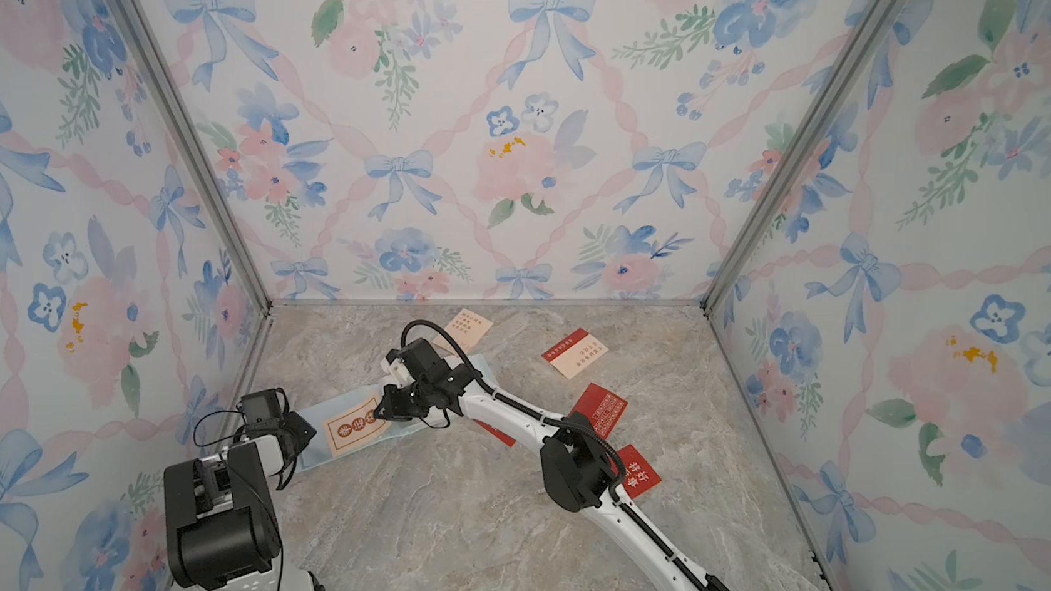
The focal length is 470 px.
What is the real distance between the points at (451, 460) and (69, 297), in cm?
67.4
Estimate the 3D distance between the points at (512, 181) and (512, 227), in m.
0.117
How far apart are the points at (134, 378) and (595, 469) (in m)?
0.757
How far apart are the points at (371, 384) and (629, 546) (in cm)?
62.6
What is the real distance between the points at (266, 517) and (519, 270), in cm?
88.5
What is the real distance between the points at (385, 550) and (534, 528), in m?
0.276
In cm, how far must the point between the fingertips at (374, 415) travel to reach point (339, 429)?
8.0
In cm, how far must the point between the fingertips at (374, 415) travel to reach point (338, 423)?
8.1
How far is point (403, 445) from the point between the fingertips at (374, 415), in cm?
8.9
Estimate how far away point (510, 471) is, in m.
0.941
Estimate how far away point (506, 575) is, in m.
0.818
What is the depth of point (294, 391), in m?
1.062
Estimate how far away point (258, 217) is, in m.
1.066
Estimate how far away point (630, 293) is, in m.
1.261
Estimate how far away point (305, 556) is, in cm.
83.6
